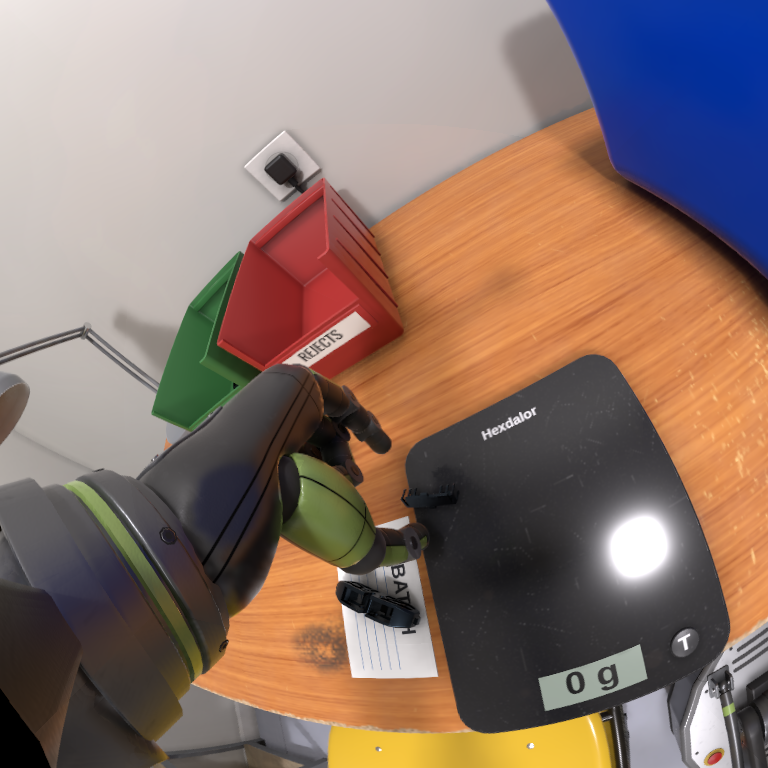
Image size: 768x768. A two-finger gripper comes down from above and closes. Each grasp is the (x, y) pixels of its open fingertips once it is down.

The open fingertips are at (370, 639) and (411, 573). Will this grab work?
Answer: Yes

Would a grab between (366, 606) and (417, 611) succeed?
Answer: No

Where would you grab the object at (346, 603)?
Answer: [[371, 626], [386, 579]]

